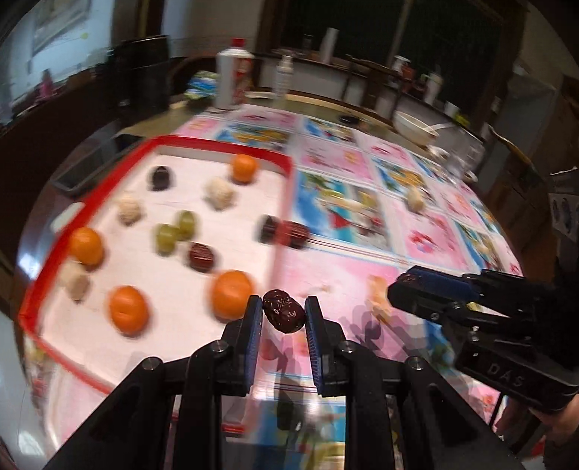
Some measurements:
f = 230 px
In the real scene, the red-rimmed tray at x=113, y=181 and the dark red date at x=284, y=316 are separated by 244 millimetres, point to point.
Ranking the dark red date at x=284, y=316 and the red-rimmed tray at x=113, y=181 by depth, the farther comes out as the red-rimmed tray.
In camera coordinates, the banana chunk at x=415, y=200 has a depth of 314 millimetres.
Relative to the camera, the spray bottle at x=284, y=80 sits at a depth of 617 millimetres.
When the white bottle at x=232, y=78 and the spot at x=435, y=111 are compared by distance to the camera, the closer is the white bottle at x=232, y=78.
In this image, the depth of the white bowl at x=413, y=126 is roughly 655 millimetres.
